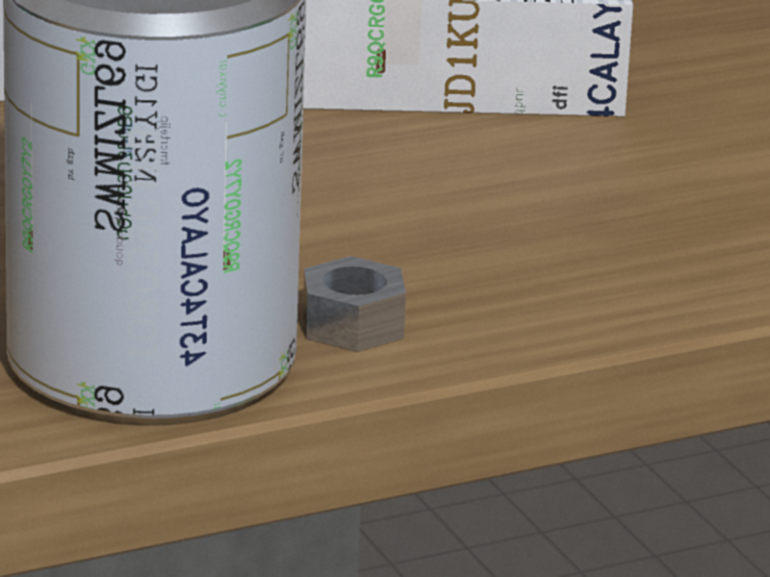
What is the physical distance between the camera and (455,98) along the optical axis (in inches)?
42.09

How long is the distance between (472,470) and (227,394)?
7.5 centimetres

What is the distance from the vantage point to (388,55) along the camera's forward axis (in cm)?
106.2

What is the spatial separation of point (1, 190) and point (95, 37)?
0.579 feet

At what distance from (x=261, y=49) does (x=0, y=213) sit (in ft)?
0.548

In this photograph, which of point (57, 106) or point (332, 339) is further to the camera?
point (332, 339)

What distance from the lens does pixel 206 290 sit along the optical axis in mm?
873

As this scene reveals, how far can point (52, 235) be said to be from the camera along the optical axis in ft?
2.858

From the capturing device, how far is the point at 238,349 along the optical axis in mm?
885

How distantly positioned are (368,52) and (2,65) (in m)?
0.109

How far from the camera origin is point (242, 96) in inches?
33.66

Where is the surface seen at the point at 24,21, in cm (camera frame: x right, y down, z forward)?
(-8.6, -6.4, 85.4)

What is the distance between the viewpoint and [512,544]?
247.0 centimetres

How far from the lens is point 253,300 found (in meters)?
0.883

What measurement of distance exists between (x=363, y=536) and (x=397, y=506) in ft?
0.162

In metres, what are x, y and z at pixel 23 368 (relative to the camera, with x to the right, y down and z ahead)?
(-0.091, 0.020, 0.898)

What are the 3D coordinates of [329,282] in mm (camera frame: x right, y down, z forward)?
(-15, -2, 943)

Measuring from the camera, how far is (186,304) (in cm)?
87.2

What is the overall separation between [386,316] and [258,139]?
85mm
